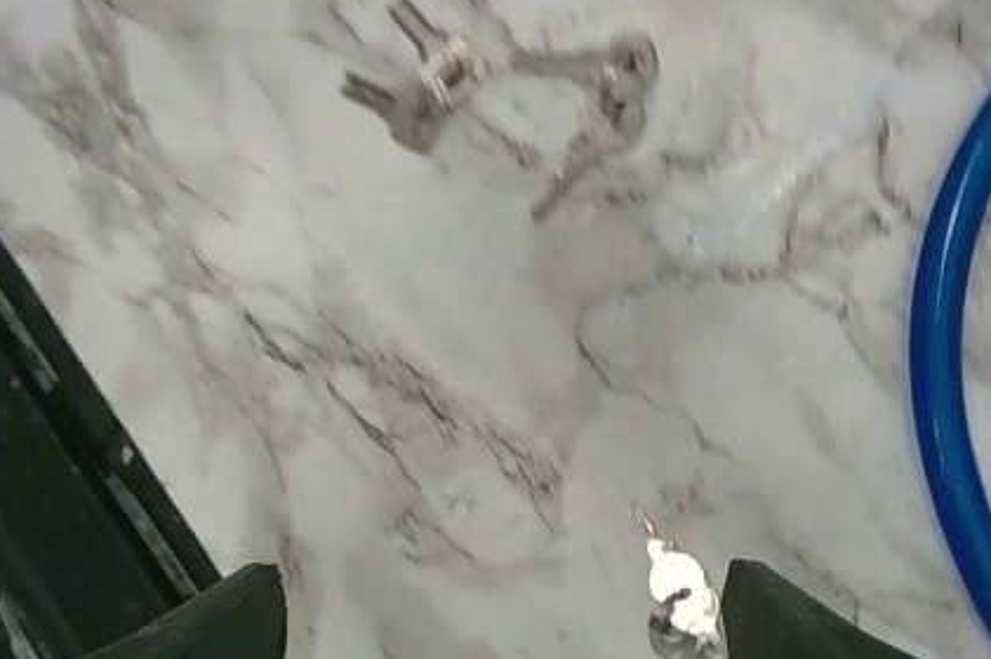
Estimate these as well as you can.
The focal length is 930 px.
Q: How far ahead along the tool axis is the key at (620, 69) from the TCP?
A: about 17.2 centimetres
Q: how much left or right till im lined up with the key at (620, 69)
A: right: 3.0 centimetres
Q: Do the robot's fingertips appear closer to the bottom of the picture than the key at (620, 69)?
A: yes
